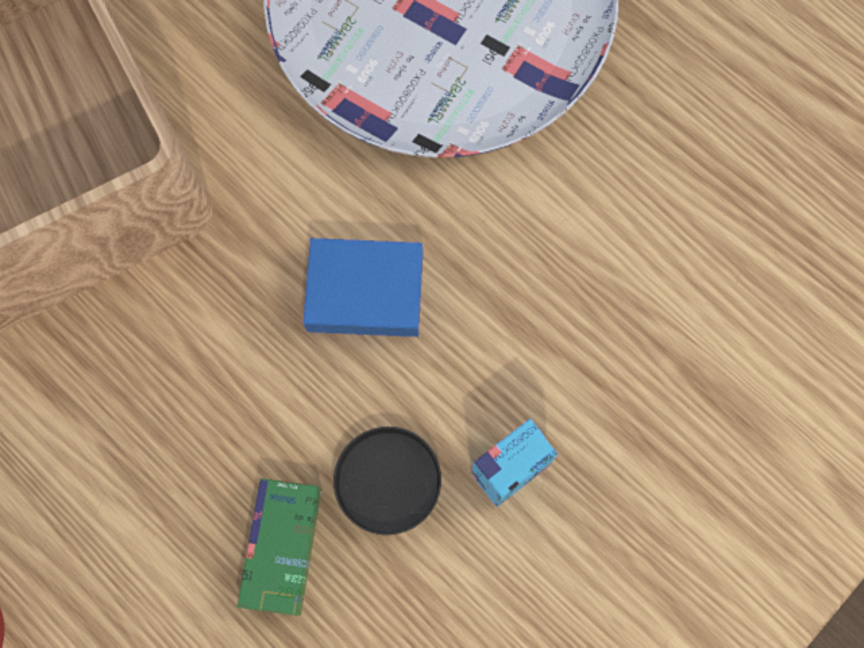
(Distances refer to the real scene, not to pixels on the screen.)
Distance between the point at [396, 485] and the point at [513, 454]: 79 mm
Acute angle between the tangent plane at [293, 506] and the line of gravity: 90 deg
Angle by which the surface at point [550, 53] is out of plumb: 90 deg
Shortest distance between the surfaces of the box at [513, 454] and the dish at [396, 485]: 16 mm
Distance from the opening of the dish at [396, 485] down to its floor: 9 mm
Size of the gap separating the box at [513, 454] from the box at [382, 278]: 78 mm
